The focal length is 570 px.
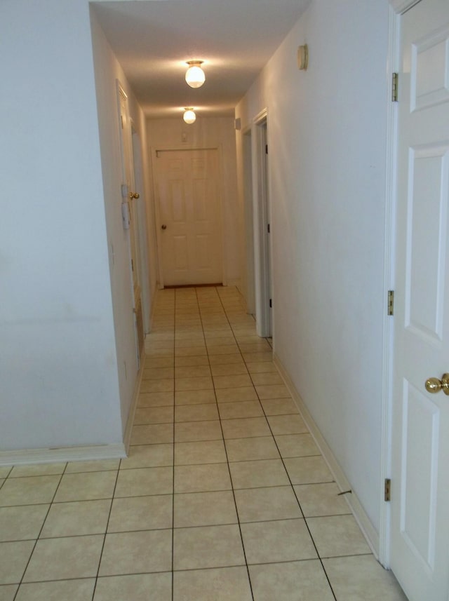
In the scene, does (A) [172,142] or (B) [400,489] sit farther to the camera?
(A) [172,142]

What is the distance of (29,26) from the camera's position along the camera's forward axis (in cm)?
280

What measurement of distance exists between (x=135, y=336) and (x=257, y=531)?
2.24 meters

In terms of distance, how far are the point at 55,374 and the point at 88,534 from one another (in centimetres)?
95

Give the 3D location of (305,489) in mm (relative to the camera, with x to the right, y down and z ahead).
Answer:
(398, 927, 2812)

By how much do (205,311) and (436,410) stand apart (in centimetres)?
507

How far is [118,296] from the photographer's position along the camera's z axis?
3494mm

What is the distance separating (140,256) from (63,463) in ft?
9.62

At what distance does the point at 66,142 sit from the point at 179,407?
6.29 feet

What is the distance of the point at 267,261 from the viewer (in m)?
5.52

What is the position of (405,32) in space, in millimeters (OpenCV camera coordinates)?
(575, -853, 1822)

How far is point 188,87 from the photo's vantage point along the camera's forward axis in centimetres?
523

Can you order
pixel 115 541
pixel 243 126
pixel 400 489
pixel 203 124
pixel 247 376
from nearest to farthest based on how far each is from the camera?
1. pixel 400 489
2. pixel 115 541
3. pixel 247 376
4. pixel 243 126
5. pixel 203 124

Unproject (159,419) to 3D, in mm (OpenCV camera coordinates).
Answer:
(-426, 782, 3754)

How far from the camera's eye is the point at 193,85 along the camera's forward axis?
4.09m

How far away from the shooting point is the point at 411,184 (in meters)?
1.84

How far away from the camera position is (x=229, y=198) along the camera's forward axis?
804 cm

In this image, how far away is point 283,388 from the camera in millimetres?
4188

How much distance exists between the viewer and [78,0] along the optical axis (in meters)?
2.79

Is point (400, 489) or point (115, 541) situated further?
point (115, 541)

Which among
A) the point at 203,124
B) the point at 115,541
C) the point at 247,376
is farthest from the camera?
the point at 203,124

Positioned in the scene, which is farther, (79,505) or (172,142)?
(172,142)

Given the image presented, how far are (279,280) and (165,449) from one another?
66.2 inches
